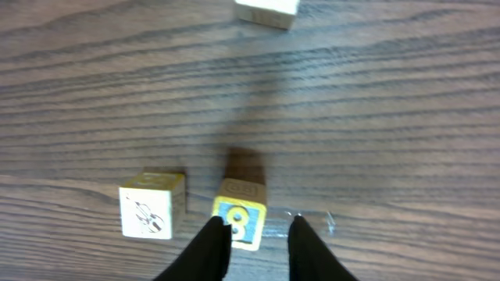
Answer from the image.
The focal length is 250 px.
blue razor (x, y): no blue razor in this image
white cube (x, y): (148,210)
